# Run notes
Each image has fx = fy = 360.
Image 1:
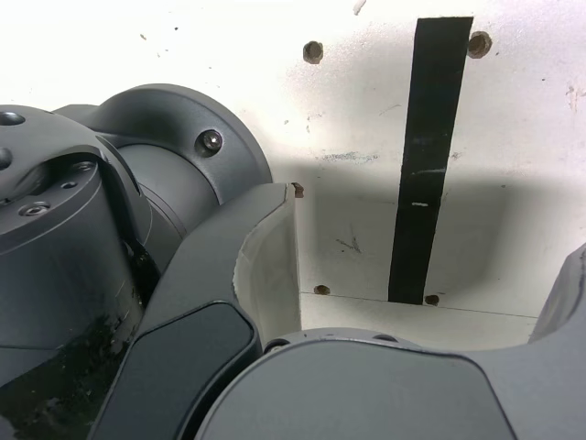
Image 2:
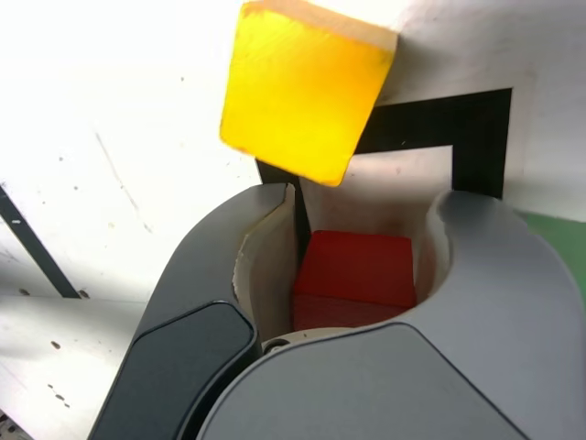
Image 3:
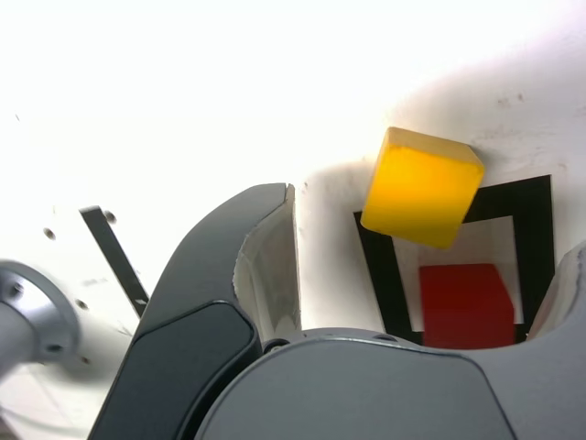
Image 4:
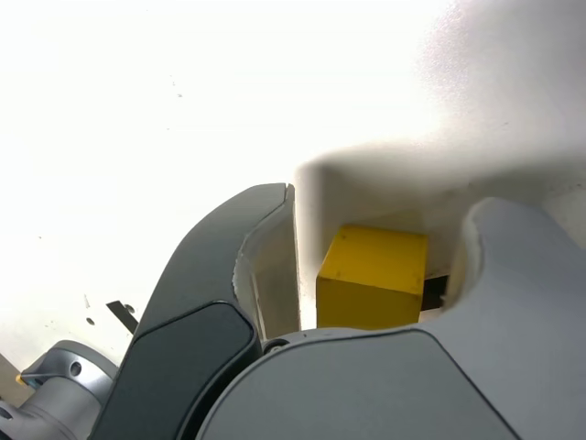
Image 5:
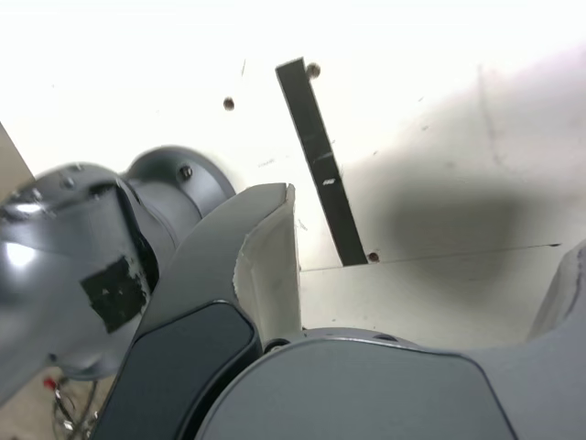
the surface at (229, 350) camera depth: 6 cm
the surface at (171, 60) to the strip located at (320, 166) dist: 13 cm
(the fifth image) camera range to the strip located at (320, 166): 24 cm
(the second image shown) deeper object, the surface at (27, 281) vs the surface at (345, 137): the surface at (27, 281)
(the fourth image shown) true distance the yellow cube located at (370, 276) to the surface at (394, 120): 6 cm
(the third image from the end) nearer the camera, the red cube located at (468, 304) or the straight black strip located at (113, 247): the red cube
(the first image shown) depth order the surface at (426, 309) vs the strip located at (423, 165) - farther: the surface at (426, 309)
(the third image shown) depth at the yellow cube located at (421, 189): 15 cm
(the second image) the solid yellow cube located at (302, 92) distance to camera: 9 cm
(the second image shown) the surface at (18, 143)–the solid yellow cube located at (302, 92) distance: 18 cm
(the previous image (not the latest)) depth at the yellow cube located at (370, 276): 14 cm
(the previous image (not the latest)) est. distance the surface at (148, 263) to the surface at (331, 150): 15 cm
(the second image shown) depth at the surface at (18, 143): 19 cm
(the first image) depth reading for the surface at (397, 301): 21 cm
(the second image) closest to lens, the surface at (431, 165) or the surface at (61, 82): the surface at (431, 165)
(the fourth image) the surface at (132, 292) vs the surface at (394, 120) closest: the surface at (394, 120)
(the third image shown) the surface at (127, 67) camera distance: 20 cm
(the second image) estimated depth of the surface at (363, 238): 15 cm
